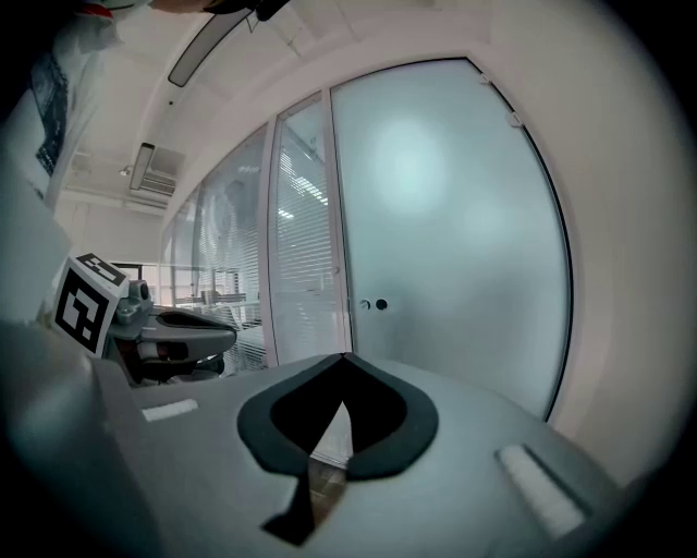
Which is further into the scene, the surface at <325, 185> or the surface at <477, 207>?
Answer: the surface at <325, 185>
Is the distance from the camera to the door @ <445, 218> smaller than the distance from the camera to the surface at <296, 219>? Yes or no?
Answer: yes
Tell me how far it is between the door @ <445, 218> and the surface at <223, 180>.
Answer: 149.4 cm
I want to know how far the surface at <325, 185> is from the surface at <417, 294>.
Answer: 55.3 cm
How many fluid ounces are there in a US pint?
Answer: There are 16 US fluid ounces in a US pint.
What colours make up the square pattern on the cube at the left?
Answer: Black and white
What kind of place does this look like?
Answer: An indoor office or lab space
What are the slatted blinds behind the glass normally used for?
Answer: They are used to block or control light and give privacy.
